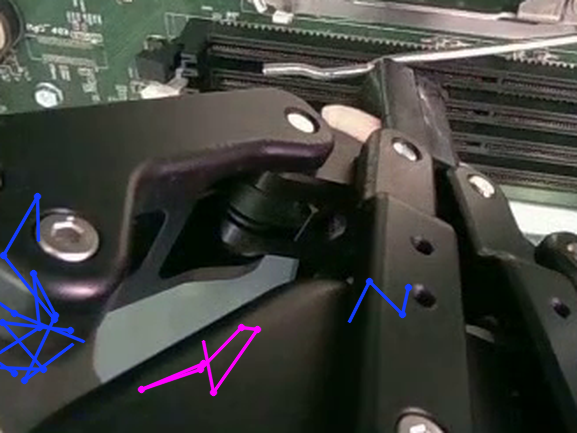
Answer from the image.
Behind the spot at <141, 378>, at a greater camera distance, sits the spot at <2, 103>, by 5.5 inches.
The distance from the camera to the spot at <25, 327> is 2.8 inches.
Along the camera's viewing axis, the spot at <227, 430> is 2.6 inches out.
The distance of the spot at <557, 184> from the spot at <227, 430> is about 5.7 inches.
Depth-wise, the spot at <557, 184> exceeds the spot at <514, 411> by 4.0 inches.
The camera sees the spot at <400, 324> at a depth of 3.0 inches.
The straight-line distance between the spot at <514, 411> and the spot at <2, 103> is 6.9 inches.
